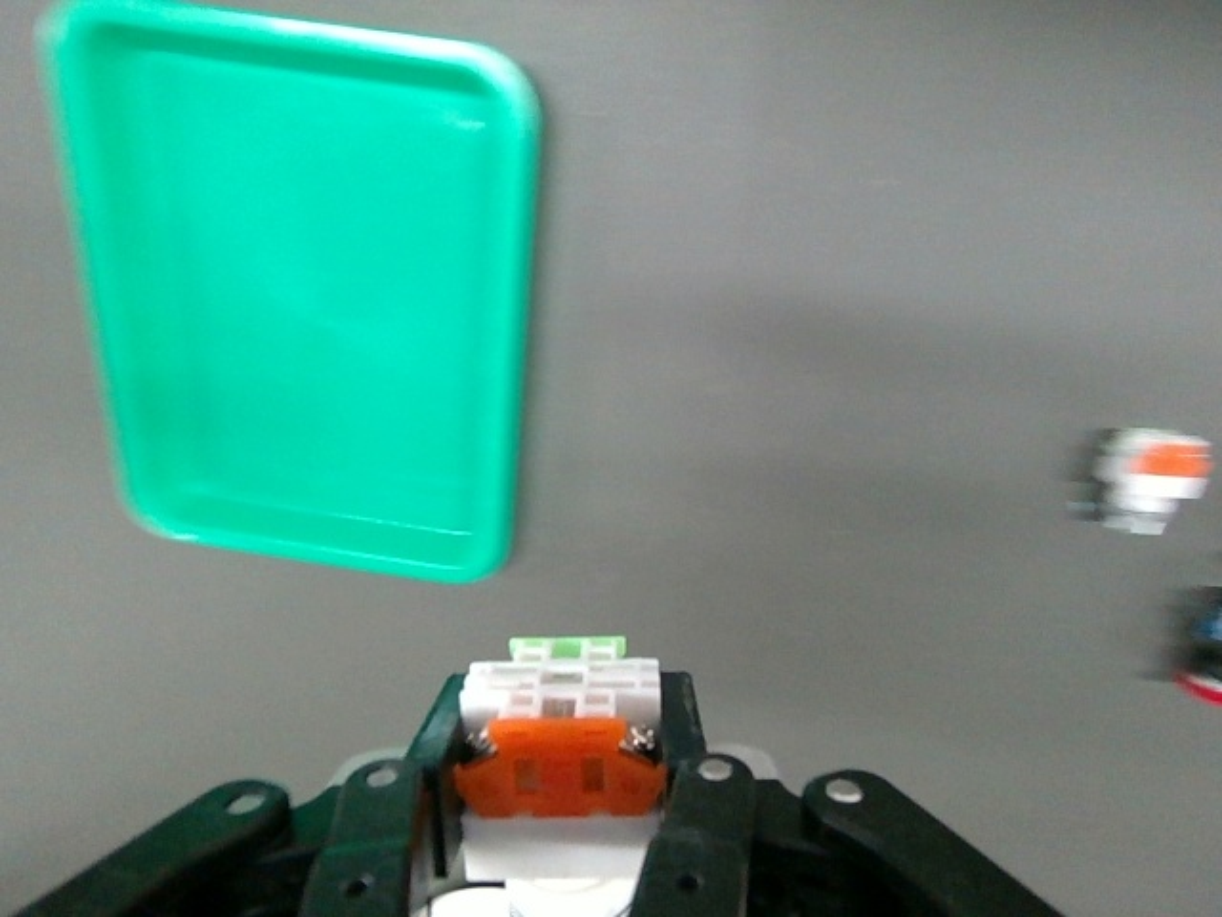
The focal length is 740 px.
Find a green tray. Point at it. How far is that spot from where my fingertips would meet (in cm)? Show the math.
Where the fingertips would meet: at (570, 746), depth ~ 16.4 cm
Green tray: at (302, 195), depth ~ 44.1 cm
Ahead = object depth - fingertip depth = 44.1 - 16.4 = 27.7 cm
Right of the fingertips ~ -17.8 cm
Down from the fingertips ~ -22.5 cm
Distance = sqrt(ahead**2 + right**2 + down**2) = sqrt(27.7**2 + (-17.8)**2 + (-22.5)**2) = 39.9 cm
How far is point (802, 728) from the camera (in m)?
0.57
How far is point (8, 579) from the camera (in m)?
0.58
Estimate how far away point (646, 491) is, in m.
0.50
